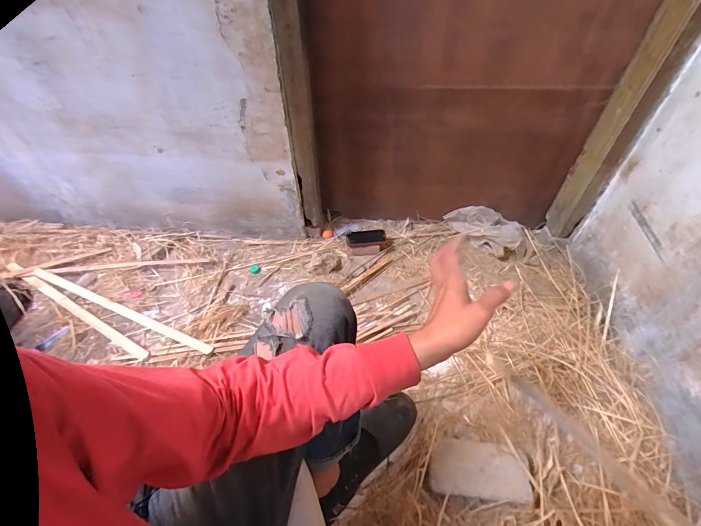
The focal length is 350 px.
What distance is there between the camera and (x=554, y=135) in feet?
3.573

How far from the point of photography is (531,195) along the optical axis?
48.56 inches

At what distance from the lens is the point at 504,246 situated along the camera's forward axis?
1139 mm

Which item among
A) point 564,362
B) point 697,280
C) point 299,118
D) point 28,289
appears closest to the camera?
point 697,280

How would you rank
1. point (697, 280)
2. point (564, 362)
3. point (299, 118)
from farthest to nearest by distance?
point (299, 118) > point (564, 362) > point (697, 280)

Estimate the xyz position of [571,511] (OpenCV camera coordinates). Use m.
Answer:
(0.443, 0.497, 0.707)

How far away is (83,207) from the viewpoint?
51.08 inches

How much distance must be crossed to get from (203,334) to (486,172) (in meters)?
1.054

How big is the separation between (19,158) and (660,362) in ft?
6.177

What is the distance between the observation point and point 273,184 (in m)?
1.114

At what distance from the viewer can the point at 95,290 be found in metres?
1.174

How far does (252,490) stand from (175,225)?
1052mm

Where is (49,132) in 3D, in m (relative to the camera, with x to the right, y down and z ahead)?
(-0.917, -0.396, 1.074)

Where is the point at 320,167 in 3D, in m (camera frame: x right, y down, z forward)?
(-0.100, -0.320, 1.181)

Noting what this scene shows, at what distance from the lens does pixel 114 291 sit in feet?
3.769

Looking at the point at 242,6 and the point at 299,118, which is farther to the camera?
the point at 299,118

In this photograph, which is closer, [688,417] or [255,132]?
[688,417]

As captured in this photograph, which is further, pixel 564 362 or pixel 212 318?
pixel 212 318

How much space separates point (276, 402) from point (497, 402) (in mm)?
697

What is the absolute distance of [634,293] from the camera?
897 mm

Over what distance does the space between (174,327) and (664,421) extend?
126.6 cm

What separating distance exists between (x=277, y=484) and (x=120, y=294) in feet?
3.111

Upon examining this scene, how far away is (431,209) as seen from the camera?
132.6 cm
